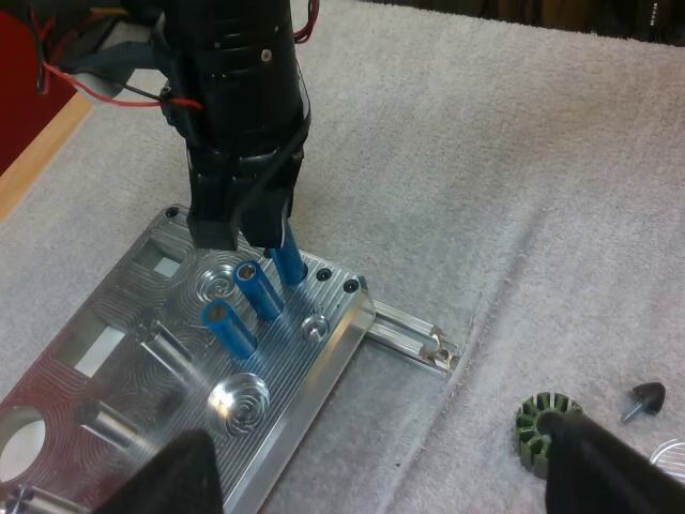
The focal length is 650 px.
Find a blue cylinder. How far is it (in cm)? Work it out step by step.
Pixel: (219, 318)
Edge pixels: (218, 339), (240, 320)
Apparent size = sqrt((240 - 218)^2 + (339 - 320)^2) = 29 px
Physical size ≈ 1.7 cm
Depth = focal length * physical size / apparent size = 650 * 1.7 / 29 = 38.1 cm
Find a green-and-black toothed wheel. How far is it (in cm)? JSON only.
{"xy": [533, 443], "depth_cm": 37.0}
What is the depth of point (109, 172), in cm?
62.5
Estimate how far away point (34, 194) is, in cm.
63.1
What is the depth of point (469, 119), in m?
0.564
